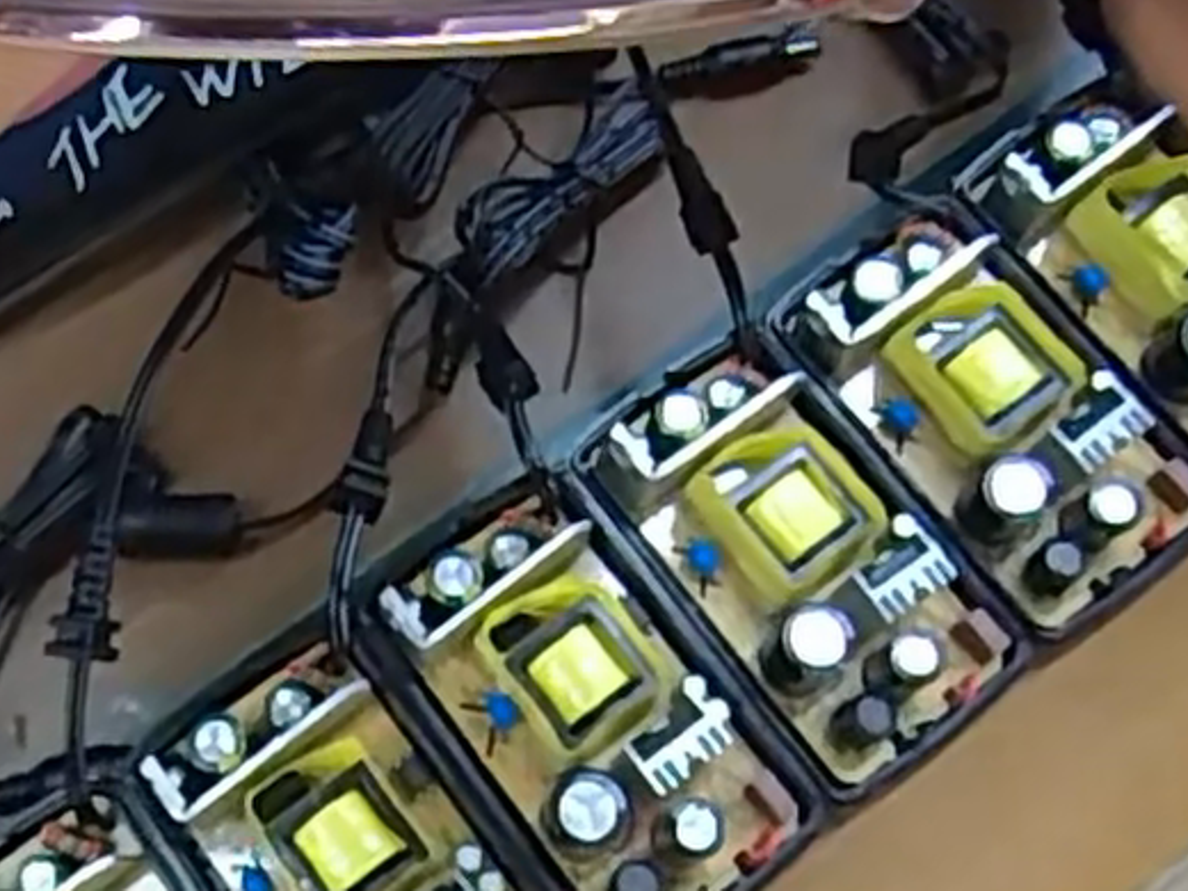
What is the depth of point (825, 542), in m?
0.262
